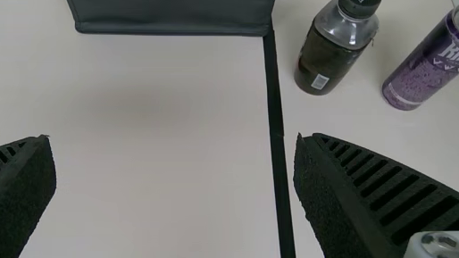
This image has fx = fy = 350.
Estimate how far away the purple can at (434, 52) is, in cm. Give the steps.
Physical size ≈ 5.7 cm
Edge pixels: (422, 40), (457, 75)
Apparent size = √((457 − 422)² + (75 − 40)²) = 49 px
Depth = focal length × physical size / apparent size = 350 × 5.7 / 49 = 40.7 cm
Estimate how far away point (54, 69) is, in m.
0.511
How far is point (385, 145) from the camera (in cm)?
47.2
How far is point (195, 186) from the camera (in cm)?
44.2
